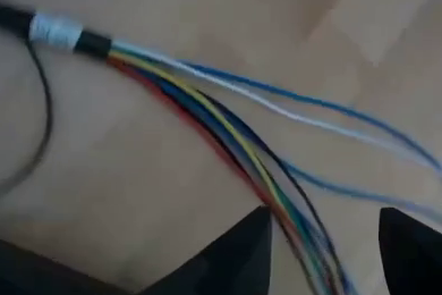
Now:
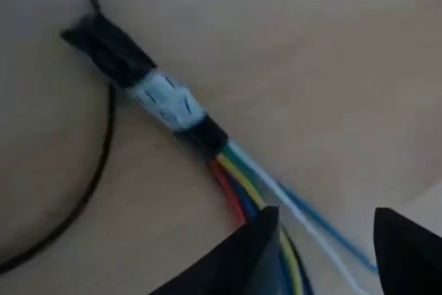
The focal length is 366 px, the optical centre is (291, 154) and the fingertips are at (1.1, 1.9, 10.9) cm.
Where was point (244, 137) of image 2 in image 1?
[128, 36]
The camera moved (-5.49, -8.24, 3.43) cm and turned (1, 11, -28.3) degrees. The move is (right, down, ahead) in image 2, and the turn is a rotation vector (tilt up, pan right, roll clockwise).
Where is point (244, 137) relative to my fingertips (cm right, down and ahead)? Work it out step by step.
Same point in image 1: (128, 36)
Lens distortion: small
With the camera's turn undone = (128, 36) rotated by (-1, -11, 28.3) degrees = (124, -54)
Disparity in y = -54 - 137 = -191 px
Pixels from centre = -54 - 154 = -208 px
Depth = (focal length · move down - pixels from centre · move ahead) / disparity = (366 · (-8.24) - (-208) · 3.43) / (-191) = (-3015.84 - (-713.44)) / (-191) = -2302.4 / (-191) = 12.1 cm
Right of the camera = (x - centre x) · depth / focal length = (244 - 291) · 12.1 / 366 = -1.6 cm
Down from the camera = (y - centre y) · depth / focal length = (137 - 154) · 12.1 / 366 = -0.6 cm
From the fingertips = (right, down, depth) - fingertips = (-1.6, -0.6, 12.1) - (1.1, 1.9, 10.9) = (-2.7, -2.5, 1.2) cm
Between the fingers? no
